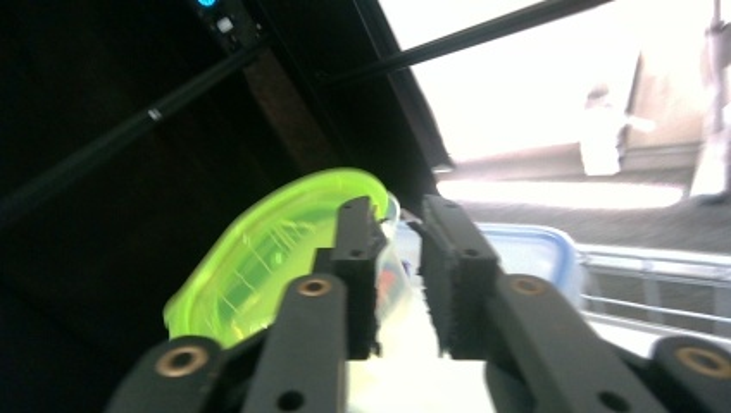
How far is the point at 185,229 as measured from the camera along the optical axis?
1162mm

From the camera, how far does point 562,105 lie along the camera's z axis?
4.625 feet

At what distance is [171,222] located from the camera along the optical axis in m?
1.14

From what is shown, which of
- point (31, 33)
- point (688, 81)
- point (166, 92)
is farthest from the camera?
point (688, 81)

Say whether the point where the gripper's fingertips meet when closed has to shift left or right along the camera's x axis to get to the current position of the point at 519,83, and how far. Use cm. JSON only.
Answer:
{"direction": "right", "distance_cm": 57.3}

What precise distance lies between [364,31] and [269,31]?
32.1 centimetres

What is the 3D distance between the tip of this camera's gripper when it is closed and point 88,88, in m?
1.17

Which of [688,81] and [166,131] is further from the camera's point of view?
[688,81]

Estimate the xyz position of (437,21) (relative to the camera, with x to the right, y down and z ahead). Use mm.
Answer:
(215, -551, 1111)

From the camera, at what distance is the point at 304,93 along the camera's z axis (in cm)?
132.2

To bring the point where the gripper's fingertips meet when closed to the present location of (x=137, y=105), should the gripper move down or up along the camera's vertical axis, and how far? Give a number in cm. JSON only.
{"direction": "up", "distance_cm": 29.0}

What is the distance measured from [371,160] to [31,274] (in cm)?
105.3

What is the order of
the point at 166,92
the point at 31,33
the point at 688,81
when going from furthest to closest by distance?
the point at 688,81, the point at 166,92, the point at 31,33

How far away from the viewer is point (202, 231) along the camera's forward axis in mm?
1196

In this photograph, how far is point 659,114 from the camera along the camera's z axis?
4.511ft

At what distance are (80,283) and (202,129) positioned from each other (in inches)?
21.47

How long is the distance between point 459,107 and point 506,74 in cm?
21.6

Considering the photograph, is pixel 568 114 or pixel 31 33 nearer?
pixel 31 33

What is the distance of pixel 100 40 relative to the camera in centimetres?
98.1

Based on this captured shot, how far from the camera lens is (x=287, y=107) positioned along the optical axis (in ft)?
4.36

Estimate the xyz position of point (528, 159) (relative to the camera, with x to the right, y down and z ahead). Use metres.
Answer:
(0.723, -0.208, 1.653)

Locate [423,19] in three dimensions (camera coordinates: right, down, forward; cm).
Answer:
(17.5, -56.0, 111.9)

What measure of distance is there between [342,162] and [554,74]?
2.760ft

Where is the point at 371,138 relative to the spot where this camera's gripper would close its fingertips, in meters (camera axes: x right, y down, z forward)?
(0.016, -0.253, 1.257)

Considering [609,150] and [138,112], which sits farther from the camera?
[609,150]

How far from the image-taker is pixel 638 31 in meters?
1.22

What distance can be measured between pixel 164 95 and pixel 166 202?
1.035 ft
